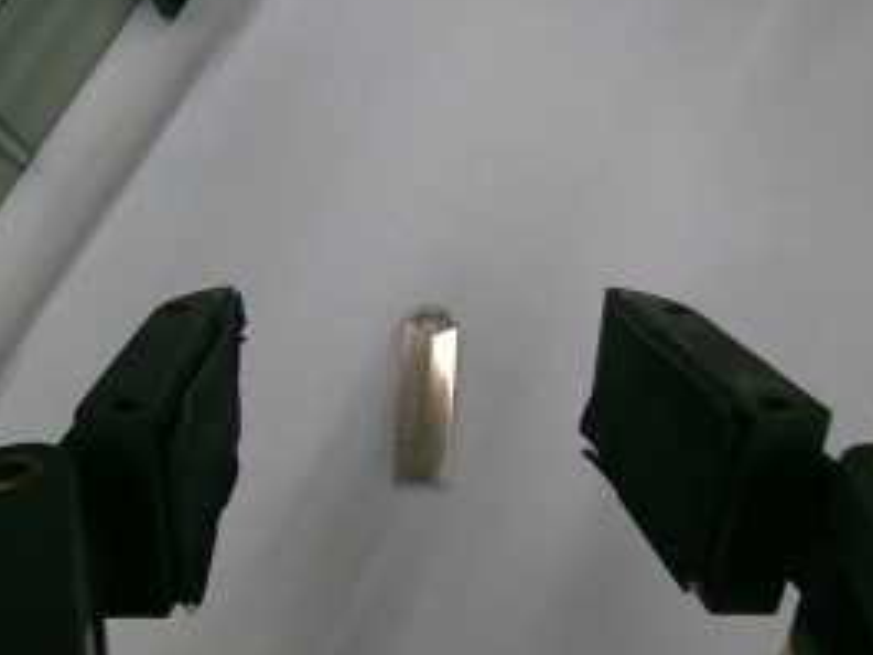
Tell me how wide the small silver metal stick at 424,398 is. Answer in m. About 0.013 m.
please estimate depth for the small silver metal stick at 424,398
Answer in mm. About 158 mm.
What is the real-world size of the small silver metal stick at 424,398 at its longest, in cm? About 3.8 cm.
